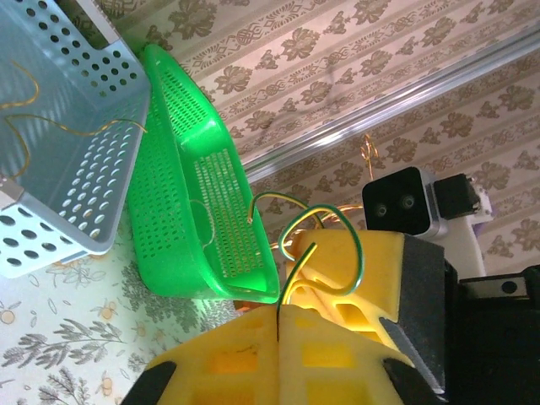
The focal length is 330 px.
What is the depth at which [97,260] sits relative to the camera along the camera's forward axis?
32.2 cm

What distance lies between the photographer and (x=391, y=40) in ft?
2.104

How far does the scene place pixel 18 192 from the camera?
174 mm

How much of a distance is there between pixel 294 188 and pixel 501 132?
482 mm

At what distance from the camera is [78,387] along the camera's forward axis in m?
0.250

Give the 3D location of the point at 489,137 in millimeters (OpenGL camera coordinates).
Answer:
(482, 145, -723)

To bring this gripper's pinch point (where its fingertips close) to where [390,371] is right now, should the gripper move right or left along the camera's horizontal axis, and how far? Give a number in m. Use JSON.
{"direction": "right", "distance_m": 0.019}

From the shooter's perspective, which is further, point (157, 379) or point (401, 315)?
point (401, 315)

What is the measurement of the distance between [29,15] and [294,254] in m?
0.417

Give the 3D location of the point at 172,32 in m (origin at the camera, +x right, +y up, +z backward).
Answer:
(-0.150, 0.254, -0.486)

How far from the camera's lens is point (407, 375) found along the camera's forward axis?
5.8 centimetres

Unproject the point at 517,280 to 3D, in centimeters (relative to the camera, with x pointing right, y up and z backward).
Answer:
(10.6, -3.4, -14.1)

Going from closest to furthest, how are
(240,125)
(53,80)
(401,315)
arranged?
(401,315), (53,80), (240,125)

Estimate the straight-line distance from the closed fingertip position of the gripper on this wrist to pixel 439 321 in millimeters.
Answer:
67

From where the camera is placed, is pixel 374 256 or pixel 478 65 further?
pixel 478 65

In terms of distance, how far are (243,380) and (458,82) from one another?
0.900m

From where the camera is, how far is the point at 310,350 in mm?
72

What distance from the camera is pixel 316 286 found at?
0.116 metres

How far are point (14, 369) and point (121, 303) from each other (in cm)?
11.5

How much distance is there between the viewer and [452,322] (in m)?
0.141

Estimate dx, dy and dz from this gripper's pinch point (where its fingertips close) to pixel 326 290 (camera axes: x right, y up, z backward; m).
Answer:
(0.017, 0.004, -0.020)

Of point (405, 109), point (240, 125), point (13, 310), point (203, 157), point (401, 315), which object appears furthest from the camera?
point (405, 109)

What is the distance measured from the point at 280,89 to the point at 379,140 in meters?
0.292

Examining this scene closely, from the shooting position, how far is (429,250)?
0.434 ft

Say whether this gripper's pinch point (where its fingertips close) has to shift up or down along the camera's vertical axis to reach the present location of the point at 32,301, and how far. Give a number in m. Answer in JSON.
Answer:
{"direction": "down", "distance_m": 0.040}

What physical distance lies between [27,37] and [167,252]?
0.282 meters

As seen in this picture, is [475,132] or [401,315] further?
[475,132]
